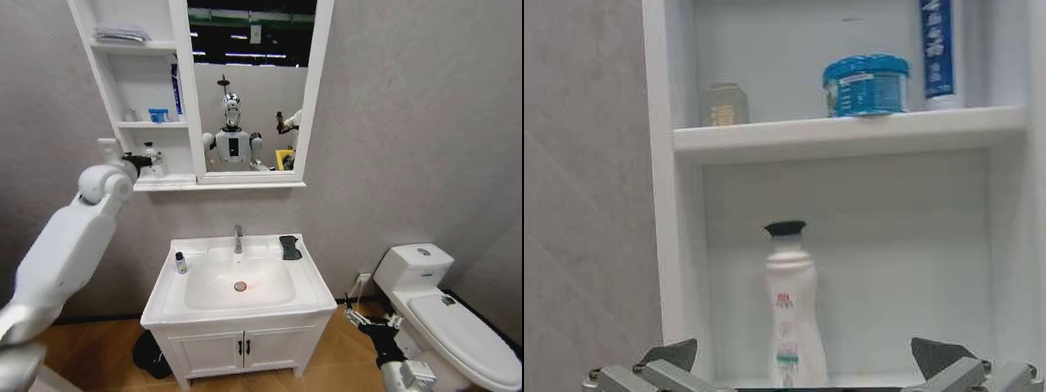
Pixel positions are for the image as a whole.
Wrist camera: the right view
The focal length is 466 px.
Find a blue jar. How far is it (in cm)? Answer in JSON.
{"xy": [868, 84], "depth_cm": 34.0}
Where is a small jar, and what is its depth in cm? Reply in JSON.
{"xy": [723, 104], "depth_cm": 38.3}
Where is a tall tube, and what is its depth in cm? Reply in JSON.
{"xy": [935, 23], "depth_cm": 39.3}
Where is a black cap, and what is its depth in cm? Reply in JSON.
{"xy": [786, 228], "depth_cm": 37.5}
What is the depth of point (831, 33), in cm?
43.1
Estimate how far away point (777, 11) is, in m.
0.435
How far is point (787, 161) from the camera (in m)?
0.445
